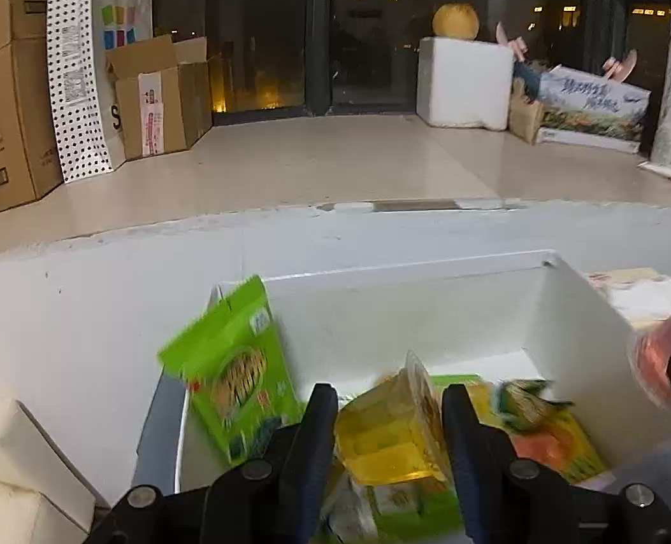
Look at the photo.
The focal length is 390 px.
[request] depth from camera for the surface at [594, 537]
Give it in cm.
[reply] Roughly 5.4 cm.
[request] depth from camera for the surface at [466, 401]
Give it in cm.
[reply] Roughly 10.5 cm.
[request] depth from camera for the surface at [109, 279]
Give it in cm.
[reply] Roughly 39.0 cm.
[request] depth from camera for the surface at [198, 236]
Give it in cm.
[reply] Roughly 37.7 cm.
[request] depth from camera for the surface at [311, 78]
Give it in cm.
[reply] Roughly 79.2 cm.
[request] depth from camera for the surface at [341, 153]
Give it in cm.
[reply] Roughly 54.3 cm.
